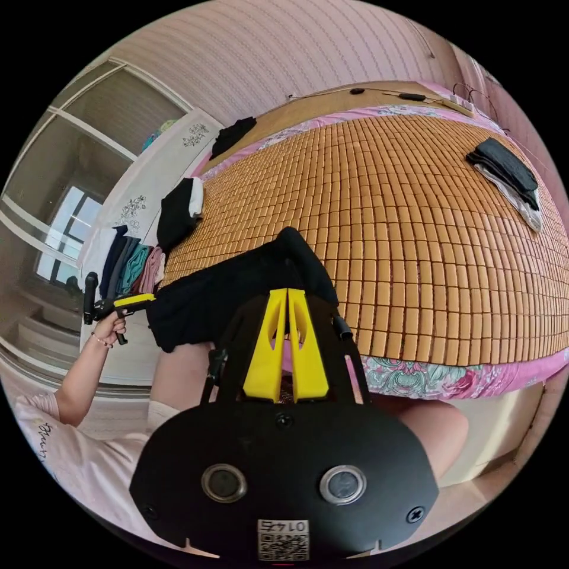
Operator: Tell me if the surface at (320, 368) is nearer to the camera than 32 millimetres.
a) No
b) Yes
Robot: a)
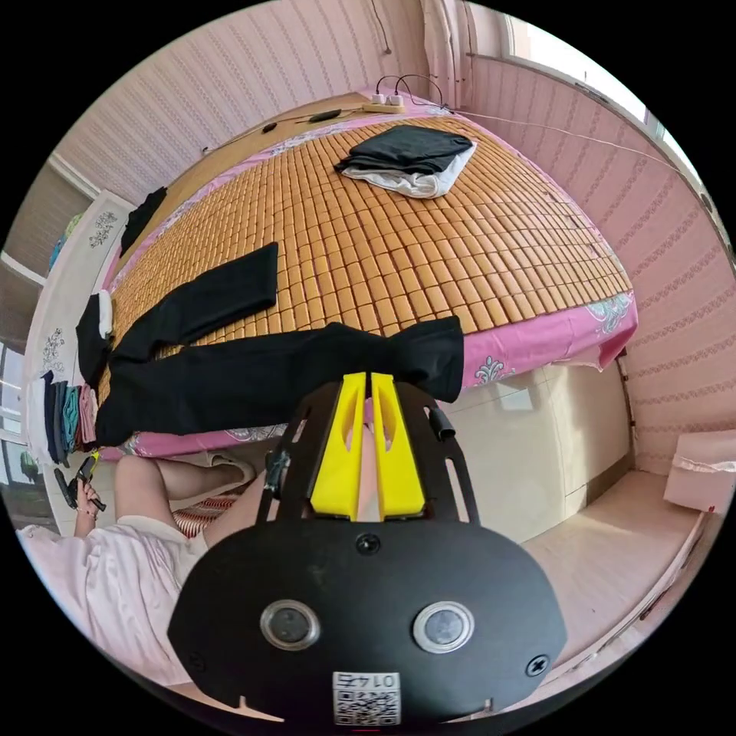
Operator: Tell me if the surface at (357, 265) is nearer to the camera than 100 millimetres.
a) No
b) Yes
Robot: a)
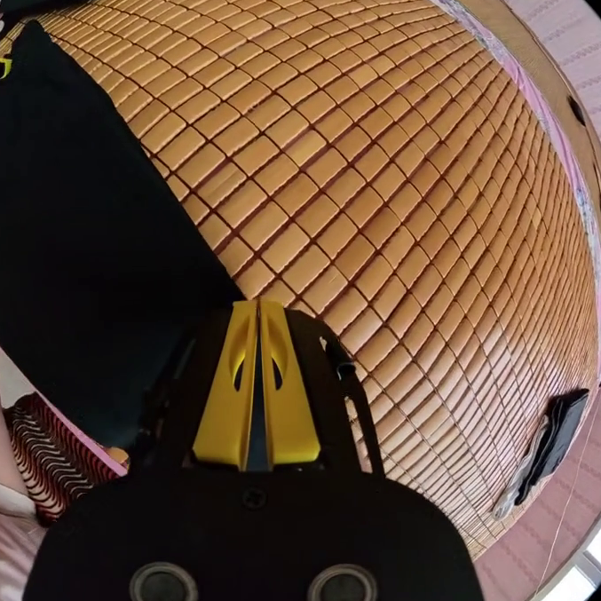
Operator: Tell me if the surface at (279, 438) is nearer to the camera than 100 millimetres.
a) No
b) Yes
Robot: b)
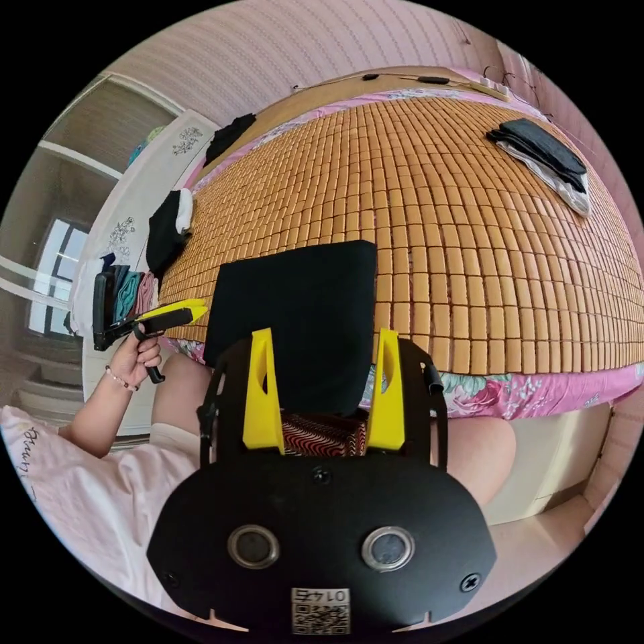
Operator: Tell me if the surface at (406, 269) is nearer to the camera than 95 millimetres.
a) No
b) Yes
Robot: a)
